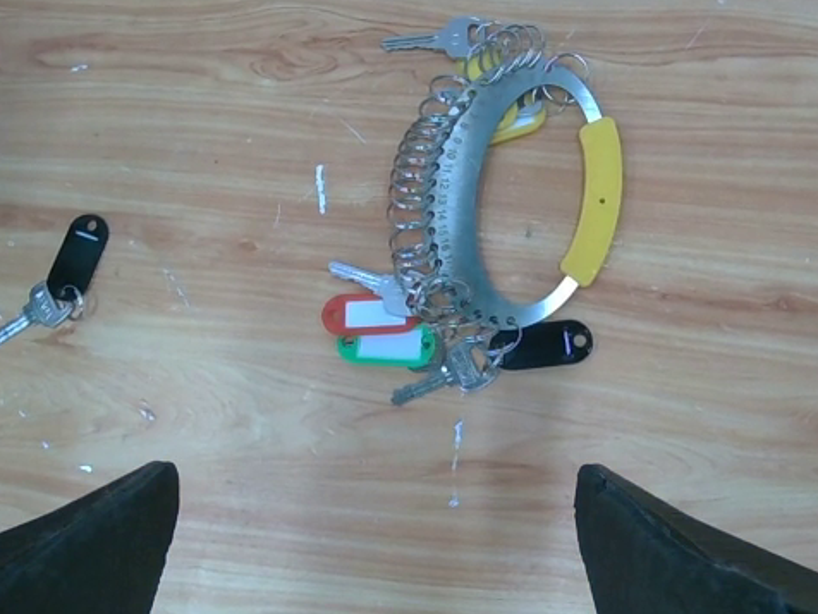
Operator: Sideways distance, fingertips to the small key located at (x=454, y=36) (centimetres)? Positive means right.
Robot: 3.3
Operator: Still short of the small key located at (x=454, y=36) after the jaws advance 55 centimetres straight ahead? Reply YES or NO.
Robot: NO
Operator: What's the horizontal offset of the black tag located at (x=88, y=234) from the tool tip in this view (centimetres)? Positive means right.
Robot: -16.0
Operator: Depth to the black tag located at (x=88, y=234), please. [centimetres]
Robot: 35.2
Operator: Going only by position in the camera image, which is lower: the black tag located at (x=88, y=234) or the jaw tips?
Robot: the jaw tips
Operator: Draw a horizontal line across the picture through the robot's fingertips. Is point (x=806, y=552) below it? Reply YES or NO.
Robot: YES
